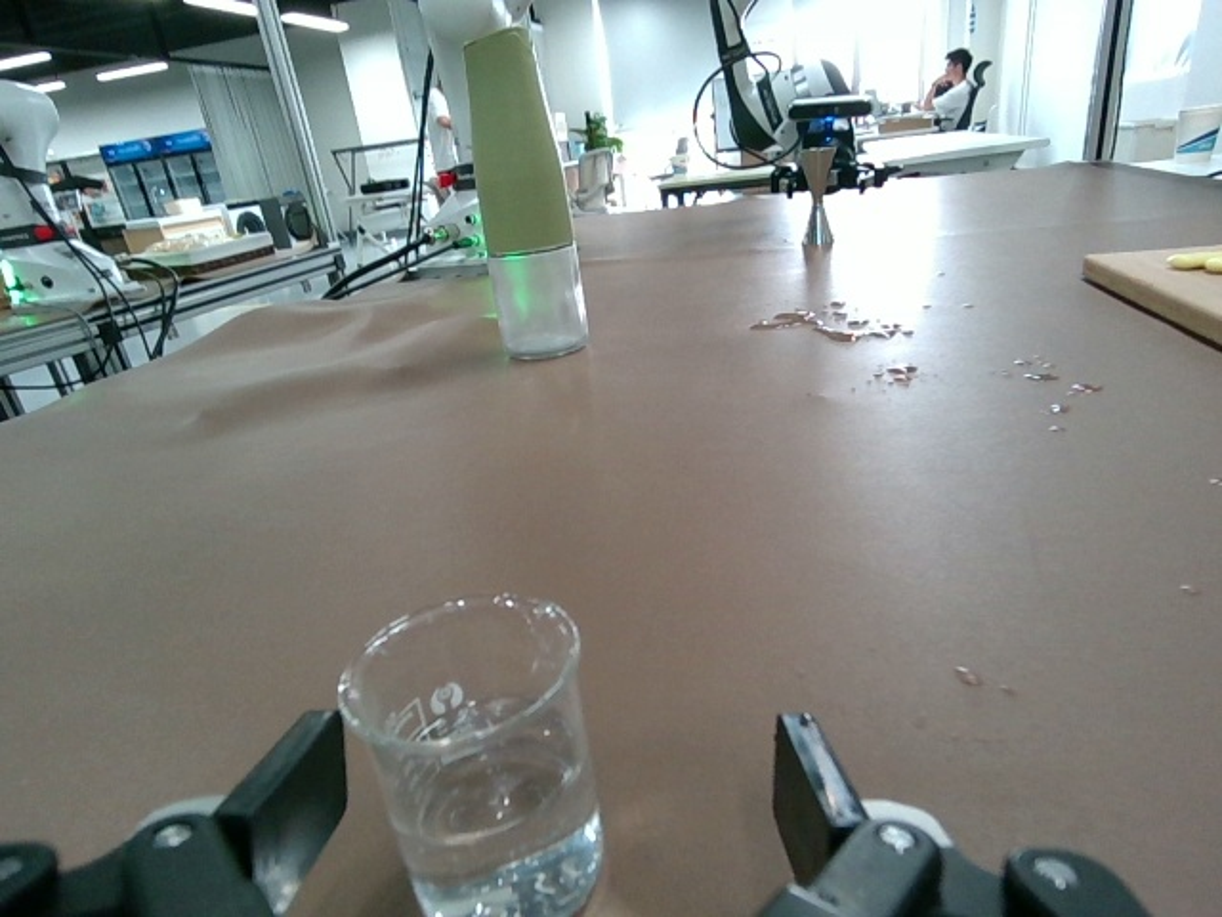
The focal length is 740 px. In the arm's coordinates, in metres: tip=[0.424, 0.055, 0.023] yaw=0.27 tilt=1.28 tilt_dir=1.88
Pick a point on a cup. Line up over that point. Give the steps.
Cup: pixel (461, 698)
Spot straight below the gripper: (567, 730)
Error right in the picture ≈ -0.025 m
Error up in the picture ≈ 0.010 m
Picture right, in the arm's axes = (cos(yaw), sin(yaw)) = (cos(0.27), sin(0.27)) = (0.964, 0.267)
Picture up, in the arm's axes = (-sin(yaw), cos(yaw)) = (-0.267, 0.964)
Move = error right * picture right + error up * picture up = -0.025 * (0.964, 0.267) + 0.010 * (-0.267, 0.964) = (-0.027, 0.003) m
Goal = tip + move = (0.424, 0.055) + (-0.027, 0.003) = (0.397, 0.058) m
Distance to move = sqrt((-0.027)^2 + 0.003^2) = 0.027 m
Already lined up (within 0.02 m)? 0.027 >= 0.02, so no
